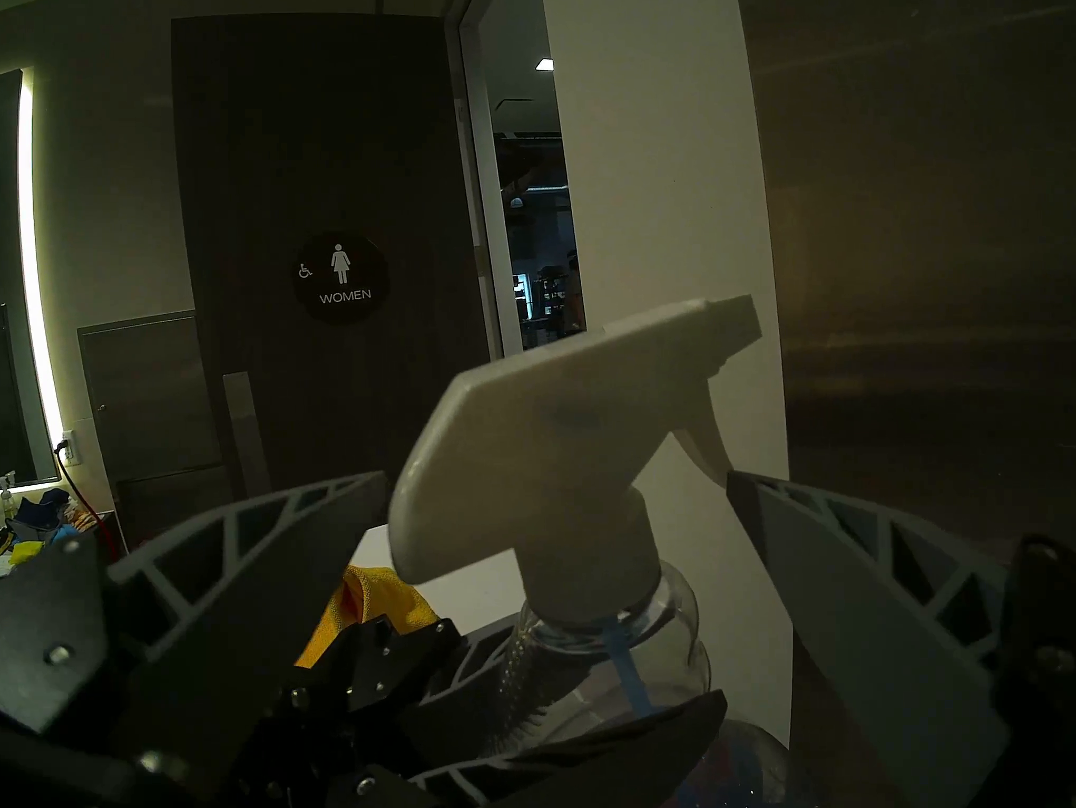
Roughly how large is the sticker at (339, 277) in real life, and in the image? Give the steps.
True size ~ 30.5 cm
Endpoints: (293, 288), (387, 266)
Apparent size = sqrt((387 - 293)**2 + (288 - 266)**2) = 97 px
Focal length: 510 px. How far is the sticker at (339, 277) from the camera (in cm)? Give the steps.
Distance from the camera = focal length * true size / apparent size = 510 * 30.5 / 97 = 160.4 cm
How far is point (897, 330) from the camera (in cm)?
17.0
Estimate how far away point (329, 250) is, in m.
1.613
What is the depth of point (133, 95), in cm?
144.8
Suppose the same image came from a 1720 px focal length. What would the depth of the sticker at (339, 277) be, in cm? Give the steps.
Distance from the camera = focal length * true size / apparent size = 1720 * 30.5 / 97 = 540.8 cm
